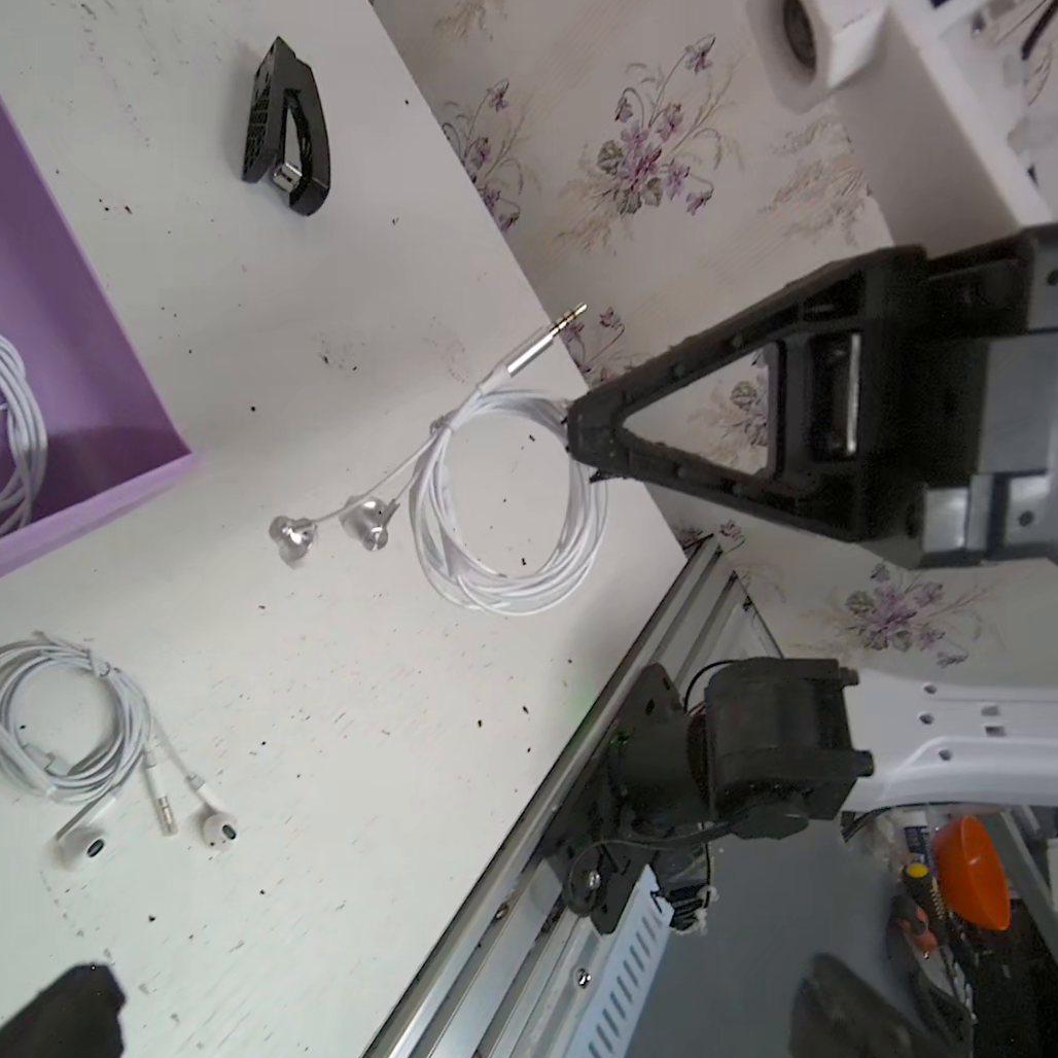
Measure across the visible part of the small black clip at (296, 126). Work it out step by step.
Physical span: about 4.7 cm
Opposite edges: (248, 121), (326, 130)
Apparent span = sqrt((326 - 248)^2 + (130 - 121)^2) = 79 px
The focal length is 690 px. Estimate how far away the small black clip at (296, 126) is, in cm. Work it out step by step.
Depth = focal length * physical span / apparent span = 690 * 4.7 / 79 = 41.1 cm
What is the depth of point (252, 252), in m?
0.41
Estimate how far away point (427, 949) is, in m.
0.34
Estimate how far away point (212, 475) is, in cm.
34.4
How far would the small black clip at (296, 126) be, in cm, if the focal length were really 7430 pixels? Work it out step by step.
Depth = focal length * physical span / apparent span = 7430 * 4.7 / 79 = 442.0 cm
